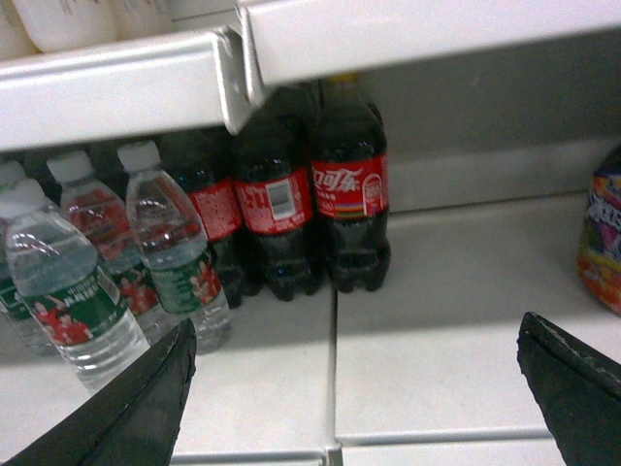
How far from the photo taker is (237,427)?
1.105 ft

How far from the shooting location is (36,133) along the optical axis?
174mm

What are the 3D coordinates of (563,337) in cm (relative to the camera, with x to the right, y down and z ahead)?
(5.4, 2.1, 8.5)

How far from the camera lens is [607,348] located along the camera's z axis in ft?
1.092

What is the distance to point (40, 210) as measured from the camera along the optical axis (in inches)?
11.31

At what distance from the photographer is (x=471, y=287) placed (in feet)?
1.407

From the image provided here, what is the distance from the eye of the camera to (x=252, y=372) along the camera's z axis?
386 mm

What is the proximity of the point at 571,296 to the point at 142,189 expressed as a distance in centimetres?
43.0

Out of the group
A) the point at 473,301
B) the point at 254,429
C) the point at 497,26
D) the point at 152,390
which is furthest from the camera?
the point at 473,301

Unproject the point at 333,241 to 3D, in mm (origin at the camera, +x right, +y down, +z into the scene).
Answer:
(17, 0, 421)

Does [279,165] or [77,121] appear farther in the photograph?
[279,165]

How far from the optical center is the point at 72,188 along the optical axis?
1.114ft

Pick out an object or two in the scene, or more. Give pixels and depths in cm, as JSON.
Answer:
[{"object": "colourful pack", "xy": [602, 234], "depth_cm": 35.4}]

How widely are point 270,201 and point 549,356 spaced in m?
0.322

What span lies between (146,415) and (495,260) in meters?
0.458

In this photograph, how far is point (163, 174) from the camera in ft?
1.128

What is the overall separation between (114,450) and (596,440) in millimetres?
91

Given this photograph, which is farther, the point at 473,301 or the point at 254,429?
the point at 473,301
